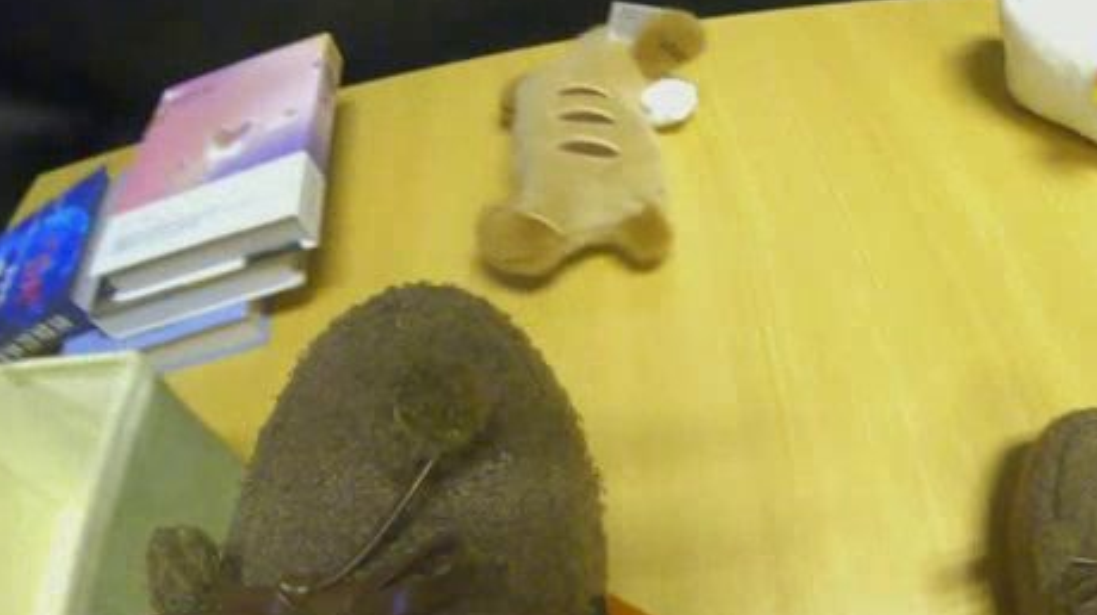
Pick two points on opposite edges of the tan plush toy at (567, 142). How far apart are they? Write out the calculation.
Physical size: about 9.8 cm
Edges: (509, 132), (659, 158)
Size in pixels = sqrt((659 - 509)^2 + (158 - 132)^2) = 152 px
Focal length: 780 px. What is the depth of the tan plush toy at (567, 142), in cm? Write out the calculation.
Depth = focal length * physical size / size in pixels = 780 * 9.8 / 152 = 50.3 cm
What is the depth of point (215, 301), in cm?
47.0
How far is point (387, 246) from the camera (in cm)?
53.5
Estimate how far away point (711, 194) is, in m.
0.506
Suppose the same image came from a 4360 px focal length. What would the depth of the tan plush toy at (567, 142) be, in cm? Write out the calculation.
Depth = focal length * physical size / size in pixels = 4360 * 9.8 / 152 = 281.1 cm
